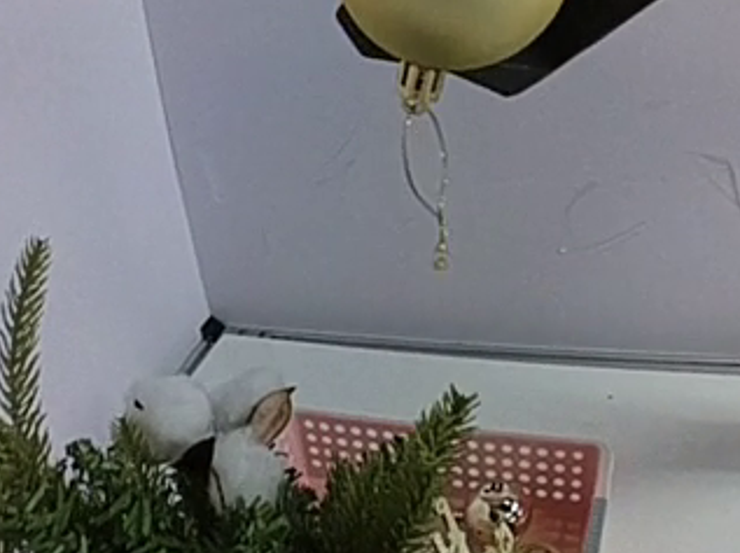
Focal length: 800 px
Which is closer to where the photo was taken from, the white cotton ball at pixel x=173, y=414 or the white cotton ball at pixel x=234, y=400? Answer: white cotton ball at pixel x=173, y=414
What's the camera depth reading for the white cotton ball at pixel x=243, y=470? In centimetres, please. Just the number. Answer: 27.2
